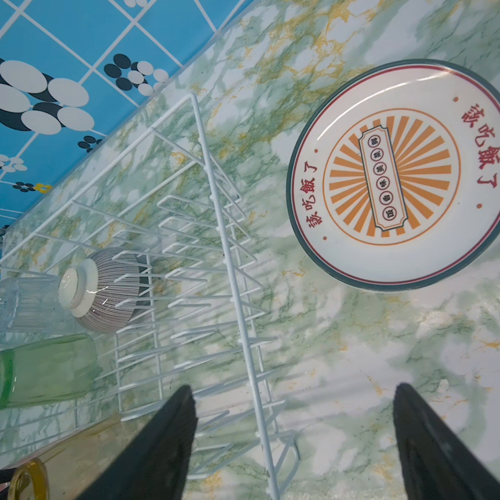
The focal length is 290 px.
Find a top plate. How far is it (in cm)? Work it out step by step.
Location: (405, 172)
Endpoints: (330, 97), (479, 253)
Size in the image = √((479 - 330)² + (253 - 97)²) = 216 px
Physical size ≈ 17.6 cm
Distance = focal length × physical size / size in the image = 290 × 17.6 / 216 = 23.6 cm
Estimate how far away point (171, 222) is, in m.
0.42
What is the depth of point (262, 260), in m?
0.33
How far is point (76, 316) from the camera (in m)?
0.37
